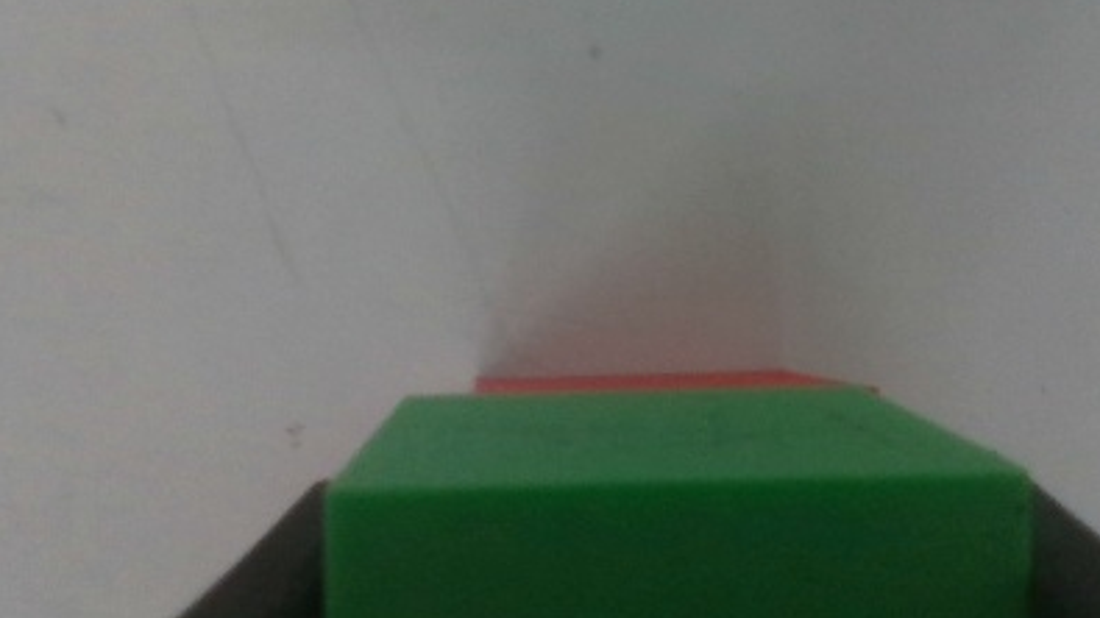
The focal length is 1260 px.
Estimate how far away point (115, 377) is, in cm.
18.8
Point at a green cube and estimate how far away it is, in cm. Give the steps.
Pixel: (703, 563)
Edges: (327, 563), (1028, 563)
Size in pixels = 1028 − 327 = 701 px
True size ≈ 5.3 cm
Distance = focal length × true size ÷ size in pixels = 1260 × 5.3 ÷ 701 = 9.5 cm
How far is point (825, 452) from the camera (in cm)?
11.6
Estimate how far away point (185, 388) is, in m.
0.19
